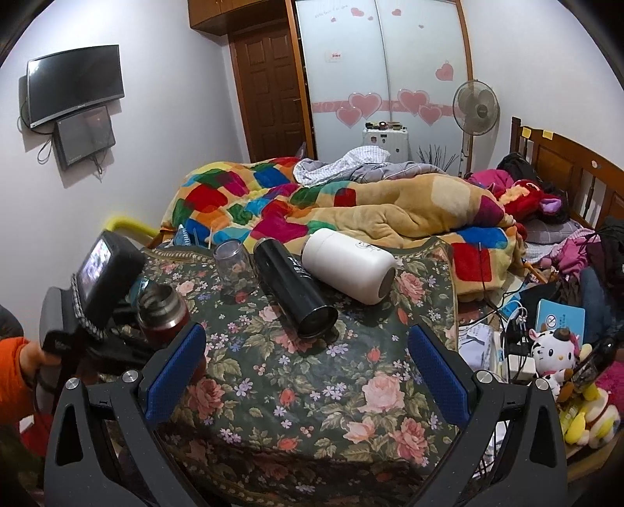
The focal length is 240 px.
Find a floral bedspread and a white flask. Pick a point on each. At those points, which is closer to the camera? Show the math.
Floral bedspread: pixel (334, 419), depth: about 22.8 cm
White flask: pixel (354, 266), depth: about 32.1 cm
Depths: 22.8 < 32.1
Closer: floral bedspread
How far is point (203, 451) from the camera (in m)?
0.239
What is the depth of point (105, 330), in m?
0.131
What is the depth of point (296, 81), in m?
2.136
